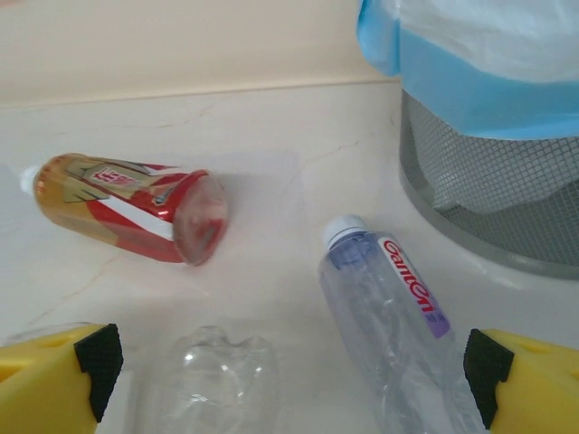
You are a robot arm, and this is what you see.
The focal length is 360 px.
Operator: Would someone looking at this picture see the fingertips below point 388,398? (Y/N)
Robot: N.
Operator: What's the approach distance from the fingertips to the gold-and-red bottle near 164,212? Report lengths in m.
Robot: 0.136m.
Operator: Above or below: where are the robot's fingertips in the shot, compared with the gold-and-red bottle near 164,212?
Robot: Below.
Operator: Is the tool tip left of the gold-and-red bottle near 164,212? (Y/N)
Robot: N.
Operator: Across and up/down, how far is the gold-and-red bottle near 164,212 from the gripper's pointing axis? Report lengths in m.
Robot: Left: 0.083m; down: 0.028m.
